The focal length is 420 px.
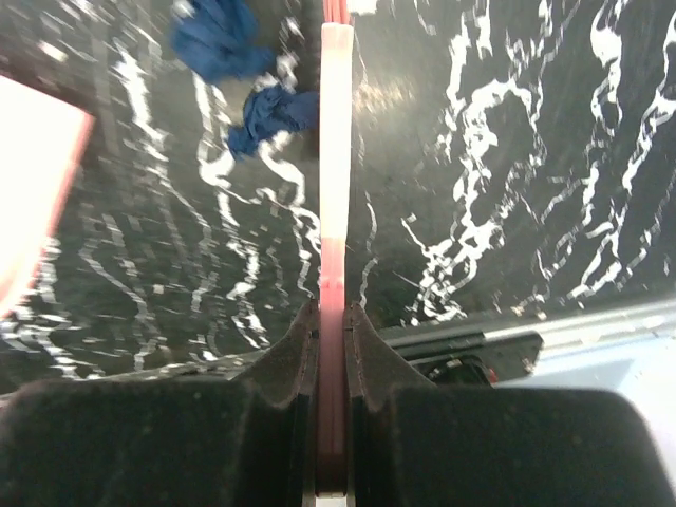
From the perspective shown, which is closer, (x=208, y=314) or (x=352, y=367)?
(x=352, y=367)

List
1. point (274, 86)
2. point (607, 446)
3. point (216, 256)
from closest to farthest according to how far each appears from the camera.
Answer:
point (607, 446)
point (274, 86)
point (216, 256)

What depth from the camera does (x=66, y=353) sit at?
0.34 m

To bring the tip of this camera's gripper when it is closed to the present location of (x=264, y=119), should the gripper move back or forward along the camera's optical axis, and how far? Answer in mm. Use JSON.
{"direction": "forward", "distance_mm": 103}

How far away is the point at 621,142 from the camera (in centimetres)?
31.0

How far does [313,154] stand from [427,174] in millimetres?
84

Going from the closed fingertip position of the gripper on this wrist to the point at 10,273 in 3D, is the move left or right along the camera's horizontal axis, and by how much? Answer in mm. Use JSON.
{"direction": "left", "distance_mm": 142}

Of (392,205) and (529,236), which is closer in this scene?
(392,205)

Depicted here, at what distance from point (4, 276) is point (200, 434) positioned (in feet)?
0.66

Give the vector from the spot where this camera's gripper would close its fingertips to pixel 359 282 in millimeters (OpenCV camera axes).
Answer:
(19, 1, 199)

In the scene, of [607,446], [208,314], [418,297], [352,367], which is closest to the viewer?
[607,446]

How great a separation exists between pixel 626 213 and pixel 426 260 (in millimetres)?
182

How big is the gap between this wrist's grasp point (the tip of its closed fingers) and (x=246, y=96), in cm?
15.7

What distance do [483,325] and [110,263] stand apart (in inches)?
13.20

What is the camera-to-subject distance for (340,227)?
0.427 feet

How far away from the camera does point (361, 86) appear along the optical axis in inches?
9.90

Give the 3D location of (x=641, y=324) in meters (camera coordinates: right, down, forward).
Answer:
(0.344, 0.076, 0.464)

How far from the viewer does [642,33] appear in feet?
0.86

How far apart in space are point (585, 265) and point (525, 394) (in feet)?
1.35

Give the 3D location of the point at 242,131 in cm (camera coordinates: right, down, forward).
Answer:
(-5.9, -7.8, 25.4)

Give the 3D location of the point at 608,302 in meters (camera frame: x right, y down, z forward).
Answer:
(0.283, 0.047, 0.429)

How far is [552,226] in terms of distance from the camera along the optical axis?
1.145 ft

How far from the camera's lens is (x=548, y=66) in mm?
264

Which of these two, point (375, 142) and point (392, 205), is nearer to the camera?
point (375, 142)

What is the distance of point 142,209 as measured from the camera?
27.3cm

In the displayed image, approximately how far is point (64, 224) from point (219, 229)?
0.323ft

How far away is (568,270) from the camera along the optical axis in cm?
38.6
